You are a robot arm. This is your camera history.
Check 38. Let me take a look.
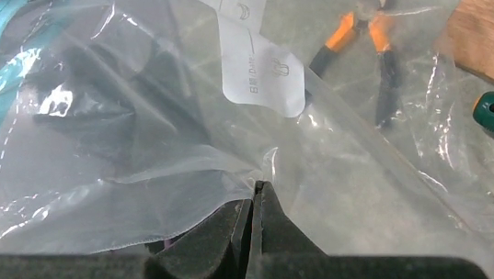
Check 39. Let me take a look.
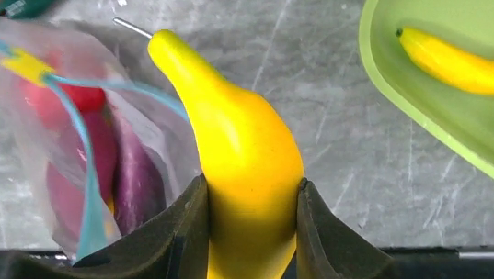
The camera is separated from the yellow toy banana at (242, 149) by 0.126 m.
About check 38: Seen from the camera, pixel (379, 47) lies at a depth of 0.322 m.
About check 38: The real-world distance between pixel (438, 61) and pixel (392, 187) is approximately 0.100 m.
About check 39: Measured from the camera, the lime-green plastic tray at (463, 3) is 0.351 m away.
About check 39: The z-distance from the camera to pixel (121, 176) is 0.353 m.
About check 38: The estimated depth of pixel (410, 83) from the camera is 0.300 m.
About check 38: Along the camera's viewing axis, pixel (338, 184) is 0.326 m out.
